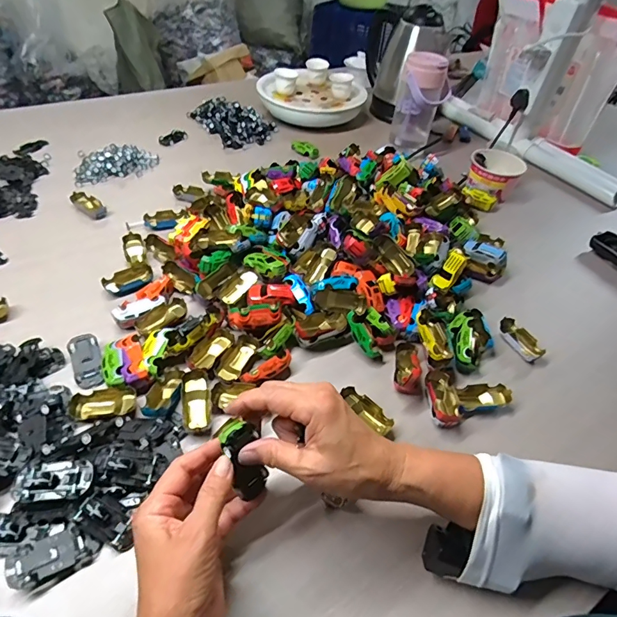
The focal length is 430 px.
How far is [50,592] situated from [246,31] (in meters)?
2.46

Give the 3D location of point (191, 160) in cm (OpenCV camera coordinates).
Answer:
(-22.8, -29.0, 83.3)

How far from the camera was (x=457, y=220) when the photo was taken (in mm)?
680

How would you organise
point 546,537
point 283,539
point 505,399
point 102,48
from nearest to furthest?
1. point 546,537
2. point 283,539
3. point 505,399
4. point 102,48

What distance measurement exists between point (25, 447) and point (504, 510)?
1.347ft

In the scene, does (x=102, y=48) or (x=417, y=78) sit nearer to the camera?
(x=417, y=78)

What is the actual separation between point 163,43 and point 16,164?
5.649 feet

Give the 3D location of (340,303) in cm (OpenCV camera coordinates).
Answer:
(4.1, -0.6, 54.8)

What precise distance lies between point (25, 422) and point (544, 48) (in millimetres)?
918

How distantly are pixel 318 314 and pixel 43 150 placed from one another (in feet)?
2.11

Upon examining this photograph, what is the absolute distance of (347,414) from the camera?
1.048 feet

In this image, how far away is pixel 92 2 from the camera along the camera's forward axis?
1961mm

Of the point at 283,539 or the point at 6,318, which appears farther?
the point at 6,318

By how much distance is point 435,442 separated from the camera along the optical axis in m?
0.45

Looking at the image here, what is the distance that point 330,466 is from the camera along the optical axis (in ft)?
1.01

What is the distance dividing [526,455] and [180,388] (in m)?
0.38

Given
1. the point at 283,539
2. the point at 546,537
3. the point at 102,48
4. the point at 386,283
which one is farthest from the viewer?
the point at 102,48

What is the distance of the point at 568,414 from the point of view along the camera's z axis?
0.49 metres

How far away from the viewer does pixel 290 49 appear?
218.0 cm

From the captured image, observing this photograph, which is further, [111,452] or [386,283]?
[386,283]

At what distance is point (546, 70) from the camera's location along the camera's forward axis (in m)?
0.76

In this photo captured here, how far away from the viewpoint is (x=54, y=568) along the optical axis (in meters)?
0.34

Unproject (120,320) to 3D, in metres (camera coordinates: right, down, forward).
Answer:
(-0.225, 0.014, 0.511)
